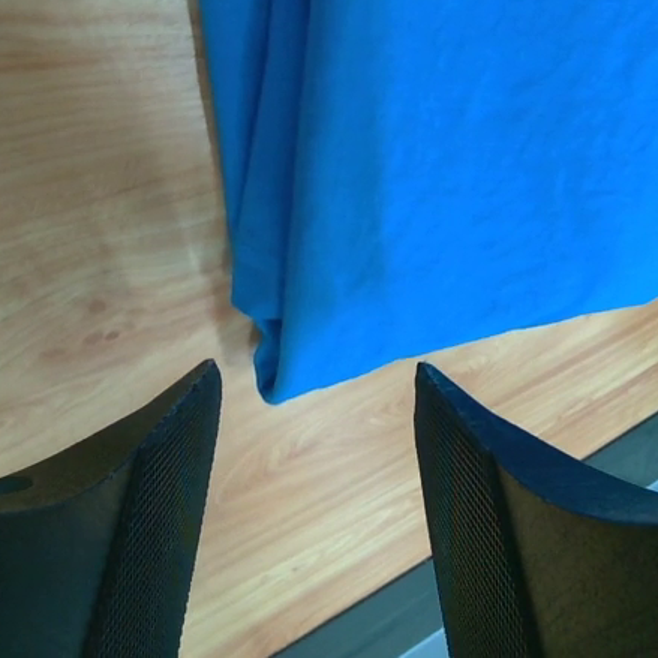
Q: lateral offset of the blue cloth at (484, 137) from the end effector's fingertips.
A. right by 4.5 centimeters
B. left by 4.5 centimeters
A.
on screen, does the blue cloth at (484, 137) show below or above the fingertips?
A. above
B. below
A.
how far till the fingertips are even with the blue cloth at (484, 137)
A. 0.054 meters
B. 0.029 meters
A.
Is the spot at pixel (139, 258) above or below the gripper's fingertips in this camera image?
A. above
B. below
A.
